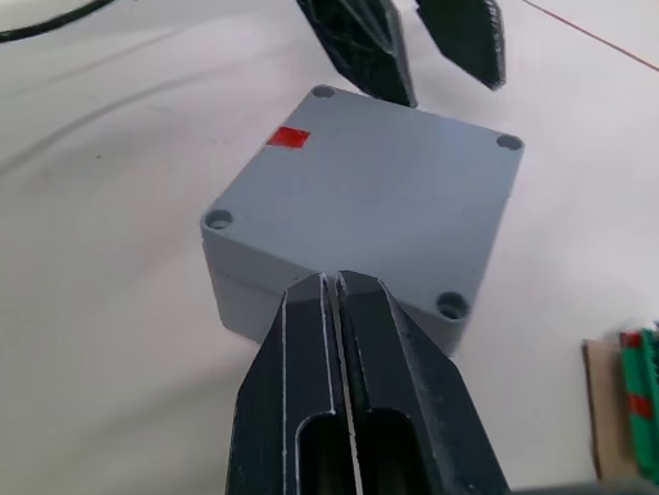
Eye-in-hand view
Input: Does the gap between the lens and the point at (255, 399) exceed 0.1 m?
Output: No.
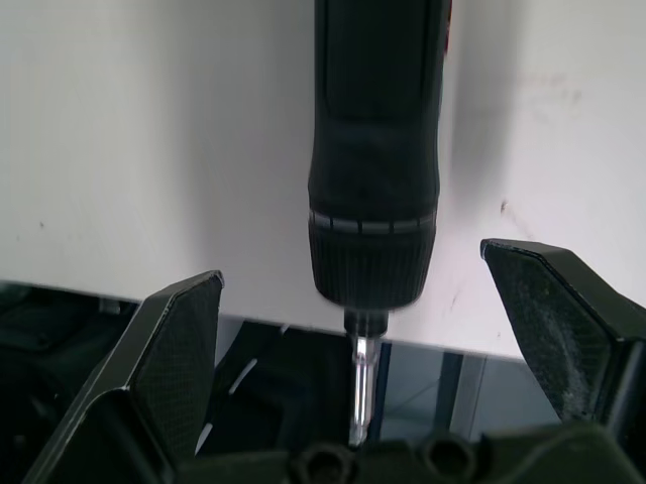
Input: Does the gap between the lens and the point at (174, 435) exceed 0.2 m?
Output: No.
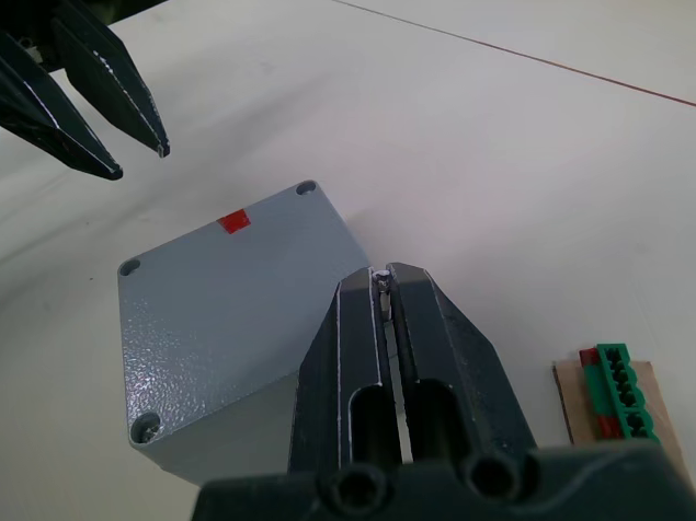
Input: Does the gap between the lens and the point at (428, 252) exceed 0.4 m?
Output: No.
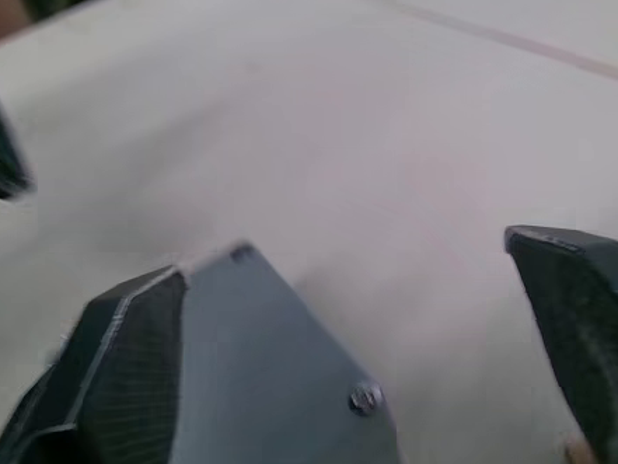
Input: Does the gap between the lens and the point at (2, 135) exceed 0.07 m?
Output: Yes.
